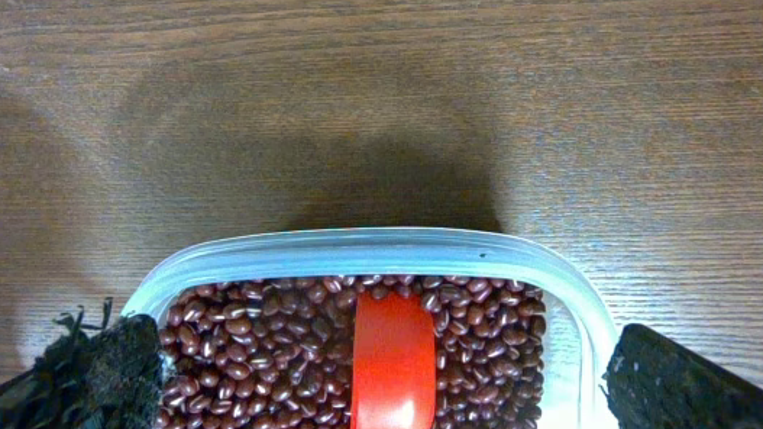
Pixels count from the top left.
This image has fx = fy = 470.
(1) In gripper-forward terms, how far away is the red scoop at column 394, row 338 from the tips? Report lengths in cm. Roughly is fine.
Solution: 5cm.
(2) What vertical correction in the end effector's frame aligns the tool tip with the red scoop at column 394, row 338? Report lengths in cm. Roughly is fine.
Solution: Down 5cm.
